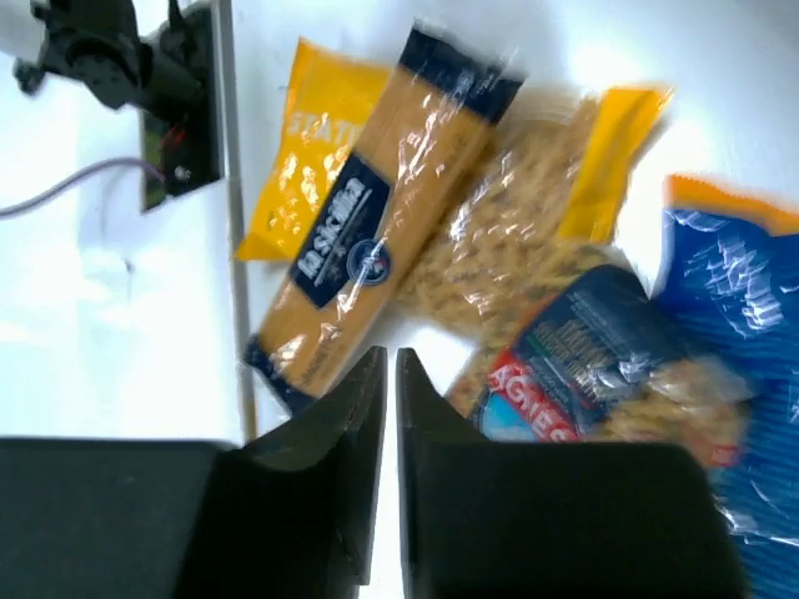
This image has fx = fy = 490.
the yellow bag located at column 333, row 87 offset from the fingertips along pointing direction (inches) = 10.3
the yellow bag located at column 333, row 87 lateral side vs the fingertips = left
